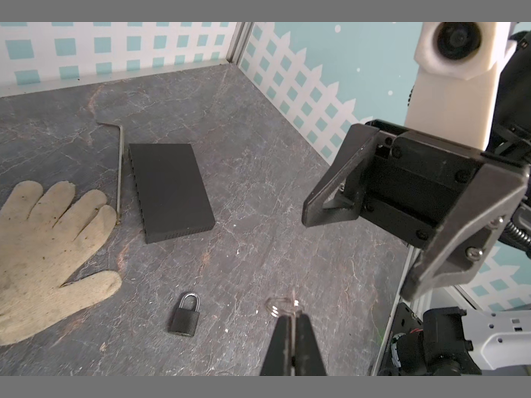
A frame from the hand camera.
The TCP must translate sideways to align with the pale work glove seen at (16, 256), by thirty-one centimetres left.
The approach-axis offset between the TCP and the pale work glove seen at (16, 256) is seventeen centimetres.
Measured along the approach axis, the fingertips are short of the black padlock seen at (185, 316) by seventeen centimetres.
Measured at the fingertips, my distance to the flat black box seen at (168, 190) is thirty-seven centimetres.
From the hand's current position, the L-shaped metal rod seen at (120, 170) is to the left.
